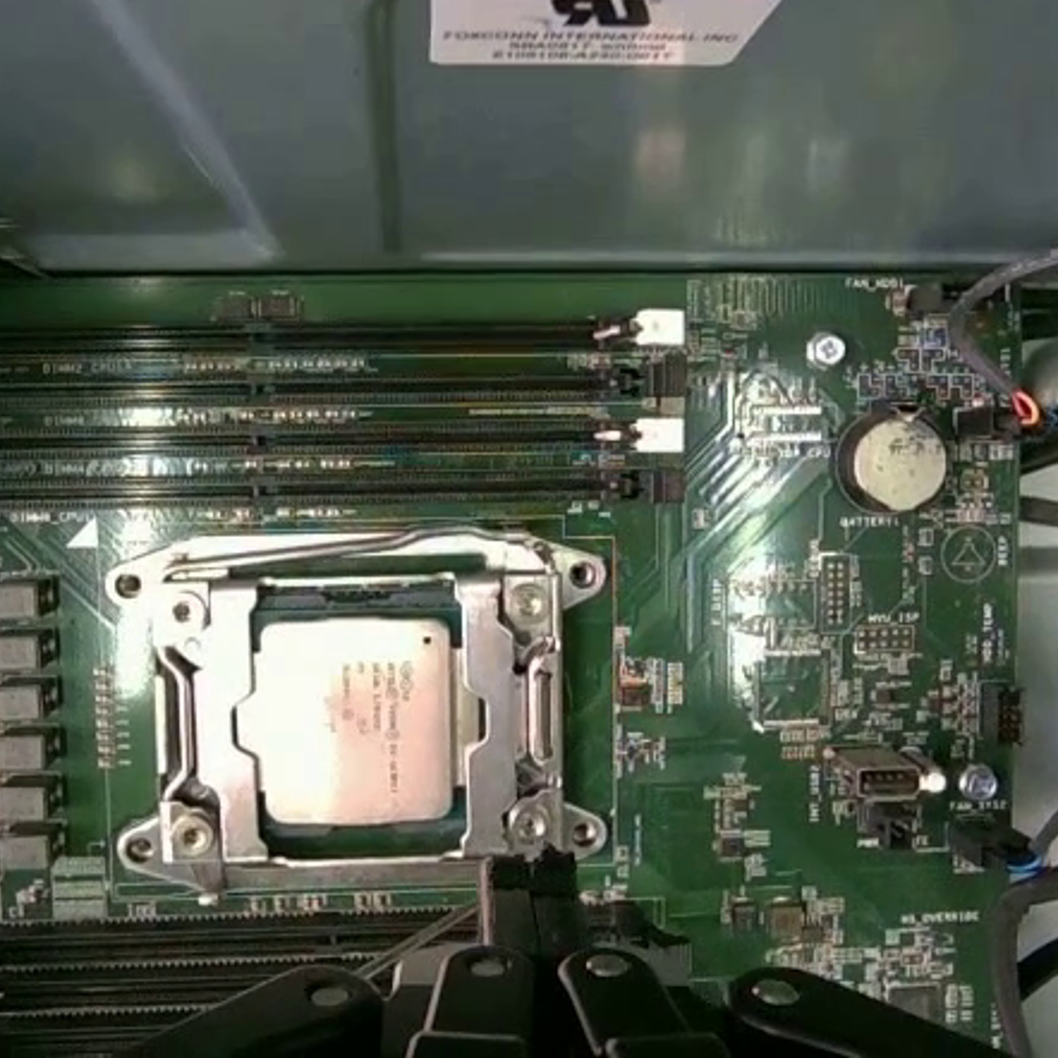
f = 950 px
> Checking: how far is the coin battery from my camera right now?
19.6 cm
> Say the depth of the cpu cover.
19.2 cm
> In the real world, how wide is the coin battery?
2.3 cm
